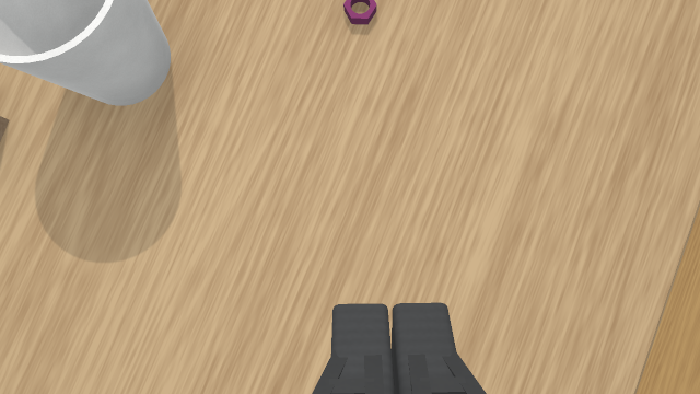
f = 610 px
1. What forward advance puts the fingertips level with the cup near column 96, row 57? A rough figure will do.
176 millimeters
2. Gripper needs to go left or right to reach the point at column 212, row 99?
left
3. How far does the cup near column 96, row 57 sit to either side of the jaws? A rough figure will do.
left: 115 millimeters
